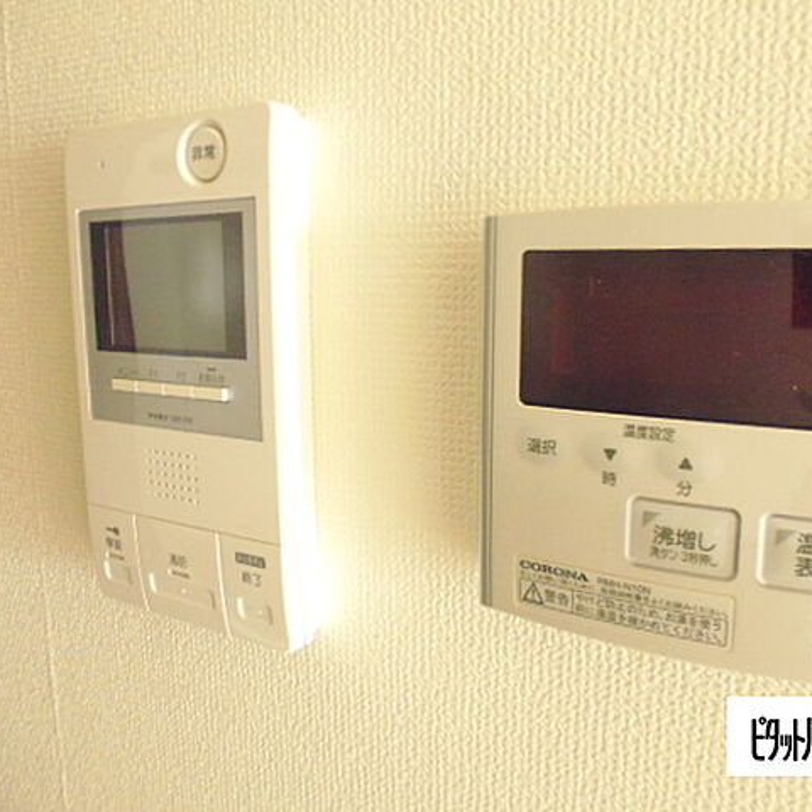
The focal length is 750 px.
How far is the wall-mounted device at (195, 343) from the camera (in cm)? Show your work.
Endpoints: (195, 114), (212, 630)
Real size: about 20.9 cm
Size in pixels = sqrt((212 - 195)^2 + (630 - 114)^2) = 516 px
Depth = focal length * real size / size in pixels = 750 * 20.9 / 516 = 30.4 cm
